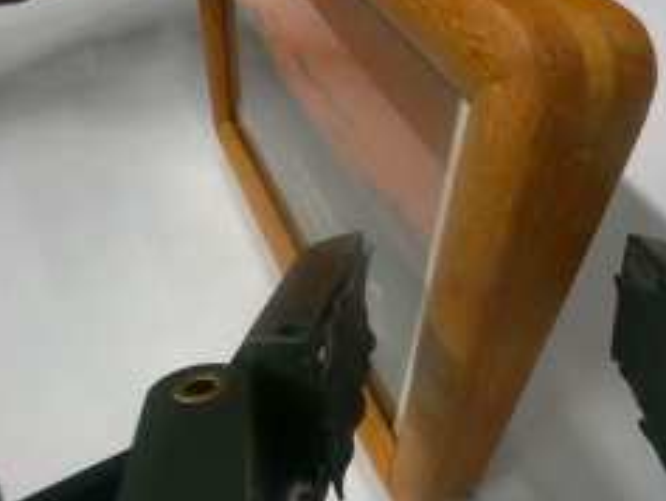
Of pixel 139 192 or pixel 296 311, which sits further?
pixel 139 192

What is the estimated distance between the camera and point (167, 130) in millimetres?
280

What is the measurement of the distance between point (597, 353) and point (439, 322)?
9.3 centimetres

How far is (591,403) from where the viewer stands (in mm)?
152

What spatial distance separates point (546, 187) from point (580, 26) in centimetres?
1.8

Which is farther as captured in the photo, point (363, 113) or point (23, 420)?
point (23, 420)

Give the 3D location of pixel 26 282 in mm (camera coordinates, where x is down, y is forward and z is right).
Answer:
(13, 254, -115)

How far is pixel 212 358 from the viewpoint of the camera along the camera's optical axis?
20.2cm

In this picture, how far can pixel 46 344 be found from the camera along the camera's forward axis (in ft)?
0.760

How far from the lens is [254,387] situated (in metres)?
0.070

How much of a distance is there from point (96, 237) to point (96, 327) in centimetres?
4.3

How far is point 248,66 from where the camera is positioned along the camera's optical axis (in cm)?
21.0

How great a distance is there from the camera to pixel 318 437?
7.2 cm

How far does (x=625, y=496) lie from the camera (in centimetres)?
13.7

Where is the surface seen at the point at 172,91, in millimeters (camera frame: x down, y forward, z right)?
(-73, 296, -72)

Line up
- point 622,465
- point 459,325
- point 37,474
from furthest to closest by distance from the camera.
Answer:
point 37,474
point 622,465
point 459,325

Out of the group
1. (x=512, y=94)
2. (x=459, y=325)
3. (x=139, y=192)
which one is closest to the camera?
(x=512, y=94)

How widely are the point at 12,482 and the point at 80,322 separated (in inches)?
2.16

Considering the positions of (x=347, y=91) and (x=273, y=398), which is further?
(x=347, y=91)

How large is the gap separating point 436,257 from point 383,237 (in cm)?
2.6

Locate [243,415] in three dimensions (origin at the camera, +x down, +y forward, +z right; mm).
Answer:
(17, 64, -9)

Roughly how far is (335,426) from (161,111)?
0.796 feet

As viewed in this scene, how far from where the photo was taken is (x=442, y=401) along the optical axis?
0.096 meters
